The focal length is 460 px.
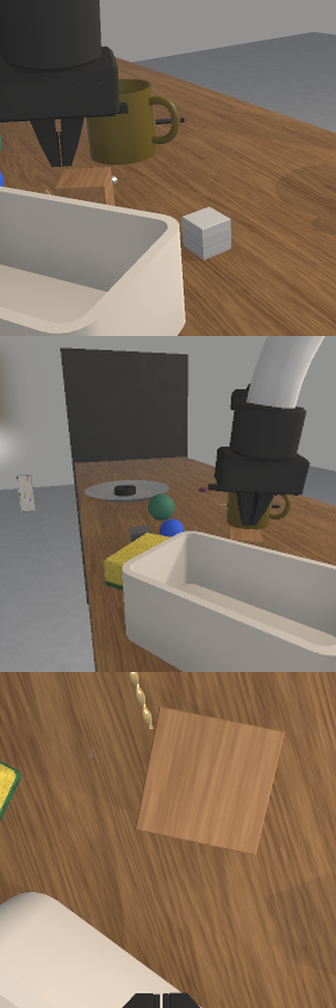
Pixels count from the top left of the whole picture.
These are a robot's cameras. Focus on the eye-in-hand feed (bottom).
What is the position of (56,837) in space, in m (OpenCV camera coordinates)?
(-0.054, -0.001, 0.223)

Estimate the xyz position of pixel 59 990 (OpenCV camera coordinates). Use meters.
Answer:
(-0.039, 0.053, 0.166)

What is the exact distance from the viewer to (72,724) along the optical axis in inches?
8.48

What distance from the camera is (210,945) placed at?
0.23 meters

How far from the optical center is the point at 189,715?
0.17 metres

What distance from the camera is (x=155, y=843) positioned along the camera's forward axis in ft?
0.72

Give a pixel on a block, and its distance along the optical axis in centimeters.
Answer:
[208,780], 17.0 centimeters

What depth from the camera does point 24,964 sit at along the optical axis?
0.17 meters

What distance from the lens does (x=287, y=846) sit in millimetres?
217

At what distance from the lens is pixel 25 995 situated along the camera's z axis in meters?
0.16

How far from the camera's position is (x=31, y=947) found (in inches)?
7.00
